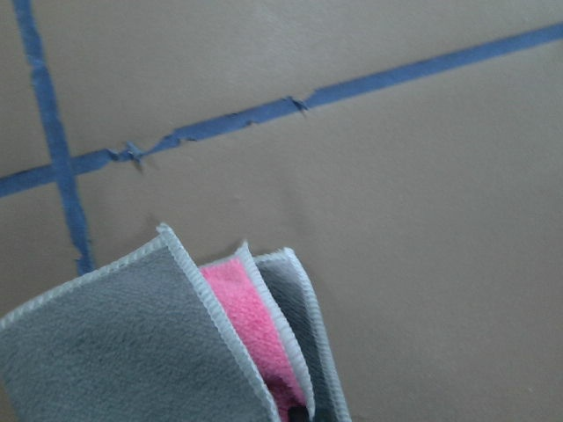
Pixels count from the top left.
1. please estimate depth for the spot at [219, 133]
The spot at [219, 133] sits about 22.2cm away.
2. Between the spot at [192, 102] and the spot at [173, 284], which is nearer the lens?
The spot at [173, 284], by the look of it.
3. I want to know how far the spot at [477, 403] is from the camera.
Roughly 20.7cm.
